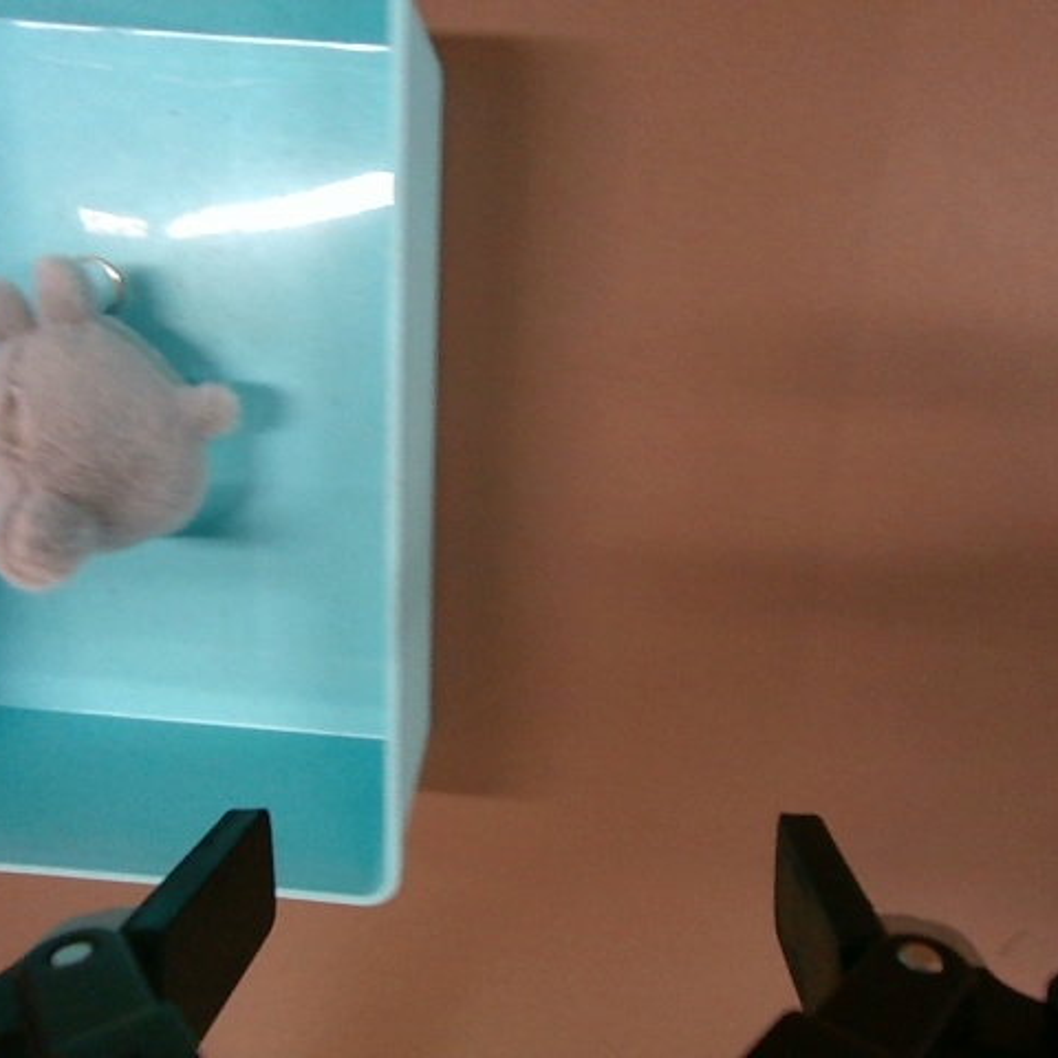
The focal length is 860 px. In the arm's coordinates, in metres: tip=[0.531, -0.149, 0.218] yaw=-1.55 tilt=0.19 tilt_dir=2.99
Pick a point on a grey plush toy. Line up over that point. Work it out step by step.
Grey plush toy: at (76, 452)
Where the gripper would land: (570, 540)
Gap right in the picture ≈ -0.182 m
Gap up in the picture ≈ 0.052 m
Picture right, in the arm's axes = (cos(yaw), sin(yaw)) = (cos(-1.55), sin(-1.55)) = (0.021, -1.000)
Picture up, in the arm's axes = (-sin(yaw), cos(yaw)) = (1.000, 0.021)
Move = gap right * picture right + gap up * picture up = -0.182 * (0.021, -1.000) + 0.052 * (1.000, 0.021) = (0.048, 0.183) m
New position = tip + move = (0.531, -0.149) + (0.048, 0.183) = (0.579, 0.034) m
Distance to move = sqrt(0.048^2 + 0.183^2) = 0.189 m
Lined up to begin with (within 0.02 m)? 0.189 >= 0.02, so no
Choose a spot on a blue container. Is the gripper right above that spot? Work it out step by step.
Blue container: at (400, 397)
Where the gripper would land: (570, 540)
Gap right in the picture ≈ -0.046 m
Gap up in the picture ≈ 0.075 m
Picture right, in the arm's axes = (cos(yaw), sin(yaw)) = (cos(-1.55), sin(-1.55)) = (0.021, -1.000)
Picture up, in the arm's axes = (-sin(yaw), cos(yaw)) = (1.000, 0.021)
Move = gap right * picture right + gap up * picture up = -0.046 * (0.021, -1.000) + 0.075 * (1.000, 0.021) = (0.074, 0.048) m
New position = tip + move = (0.531, -0.149) + (0.074, 0.048) = (0.605, -0.101) m
Distance to move = sqrt(0.074^2 + 0.048^2) = 0.088 m
Lined up (within 0.02 m)? 0.088 >= 0.02, so no
